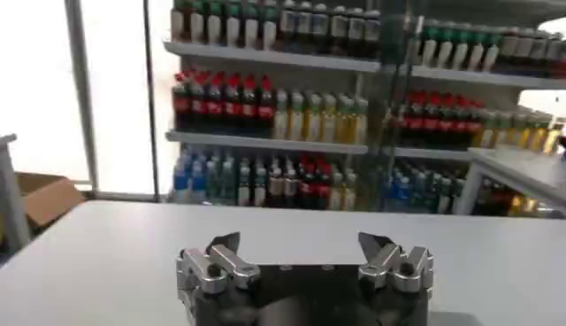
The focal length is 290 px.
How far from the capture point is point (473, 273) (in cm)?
43.2

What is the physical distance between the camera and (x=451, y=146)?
137.6 cm

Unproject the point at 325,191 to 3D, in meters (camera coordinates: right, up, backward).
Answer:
(0.197, -0.118, -1.370)

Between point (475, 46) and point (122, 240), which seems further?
point (475, 46)

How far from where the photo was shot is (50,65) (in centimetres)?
171.9

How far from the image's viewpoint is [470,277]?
1.379ft

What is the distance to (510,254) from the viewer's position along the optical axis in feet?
1.59

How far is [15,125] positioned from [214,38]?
1.59 meters

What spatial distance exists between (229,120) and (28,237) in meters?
0.81

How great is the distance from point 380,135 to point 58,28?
6.112 ft

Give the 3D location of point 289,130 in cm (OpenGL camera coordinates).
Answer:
(2.5, 15.8, -129.3)

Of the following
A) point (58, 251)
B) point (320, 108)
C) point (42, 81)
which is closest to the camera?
point (58, 251)

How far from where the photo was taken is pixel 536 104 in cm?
159.0

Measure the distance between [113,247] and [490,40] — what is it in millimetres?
1575

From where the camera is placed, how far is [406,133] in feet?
4.43

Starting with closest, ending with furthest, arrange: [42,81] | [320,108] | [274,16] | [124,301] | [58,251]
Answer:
[124,301] → [58,251] → [274,16] → [320,108] → [42,81]

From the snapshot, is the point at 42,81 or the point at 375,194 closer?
the point at 375,194

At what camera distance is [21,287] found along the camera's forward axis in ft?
1.08

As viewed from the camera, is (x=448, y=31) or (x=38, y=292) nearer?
(x=38, y=292)

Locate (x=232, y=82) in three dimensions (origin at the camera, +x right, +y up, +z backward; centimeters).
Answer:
(-22.2, 35.9, -125.2)

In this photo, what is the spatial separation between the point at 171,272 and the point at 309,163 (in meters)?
1.06

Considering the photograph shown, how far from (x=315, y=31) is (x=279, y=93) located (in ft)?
0.95

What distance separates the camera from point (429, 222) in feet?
1.85
